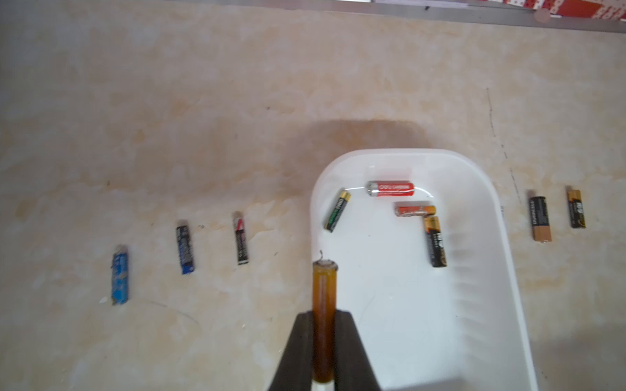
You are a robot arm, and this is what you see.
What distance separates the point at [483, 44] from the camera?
The depth is 32 cm.
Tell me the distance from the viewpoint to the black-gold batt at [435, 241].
I'd estimate 24 cm.
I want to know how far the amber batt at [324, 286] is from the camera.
Maybe 9 cm.
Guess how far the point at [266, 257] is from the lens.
The point at [266, 257] sits about 24 cm away.
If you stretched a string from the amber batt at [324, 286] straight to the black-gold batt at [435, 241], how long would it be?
Estimated: 19 cm.
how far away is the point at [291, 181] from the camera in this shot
Somewhere near 25 cm.
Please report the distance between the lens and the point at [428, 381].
Depth: 22 cm.
